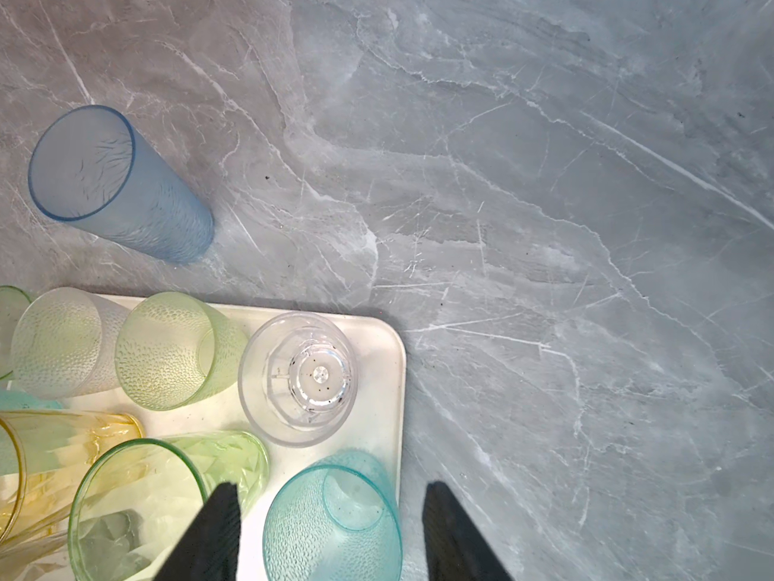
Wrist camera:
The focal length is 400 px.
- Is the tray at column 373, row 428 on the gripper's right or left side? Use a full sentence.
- Aligning the TCP with the tray requires a shift to the right.
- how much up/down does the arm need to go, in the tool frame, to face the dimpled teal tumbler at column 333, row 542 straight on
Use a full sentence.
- The vertical component of the dimpled teal tumbler at column 333, row 542's offset from the gripper axis, in the wrist image, is 5.5 inches down.
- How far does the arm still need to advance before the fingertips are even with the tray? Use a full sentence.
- Along where the gripper points, the separation between its tips and the tray is 7.3 inches.
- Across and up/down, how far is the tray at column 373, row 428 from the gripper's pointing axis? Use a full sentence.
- To line the gripper up with the tray at column 373, row 428 in its own frame, it should move 1.3 inches right and 6.8 inches down.
